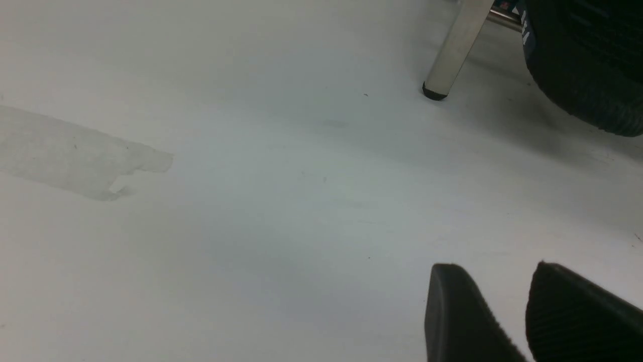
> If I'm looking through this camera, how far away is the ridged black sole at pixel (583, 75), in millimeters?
Approximately 282 mm.
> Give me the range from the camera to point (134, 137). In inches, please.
Approximately 11.0 in.
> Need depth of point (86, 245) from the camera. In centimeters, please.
Approximately 22.6 cm.
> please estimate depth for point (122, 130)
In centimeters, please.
Approximately 28.1 cm.
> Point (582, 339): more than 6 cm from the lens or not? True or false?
True.
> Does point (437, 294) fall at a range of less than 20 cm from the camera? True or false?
True.
